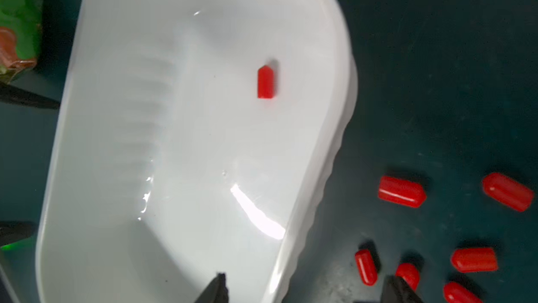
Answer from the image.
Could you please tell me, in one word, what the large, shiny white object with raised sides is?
Tray
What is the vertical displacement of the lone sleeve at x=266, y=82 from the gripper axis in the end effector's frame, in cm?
up 3.2
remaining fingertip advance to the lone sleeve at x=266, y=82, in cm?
12.0
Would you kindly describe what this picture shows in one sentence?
A shiny white tray with one small red cylindrical piece inside sits on a dark surface, with several more red pieces scattered to its right.
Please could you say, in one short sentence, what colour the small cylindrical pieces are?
The small cylindrical pieces are red.
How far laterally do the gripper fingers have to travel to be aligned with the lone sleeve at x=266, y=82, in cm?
left 2.1
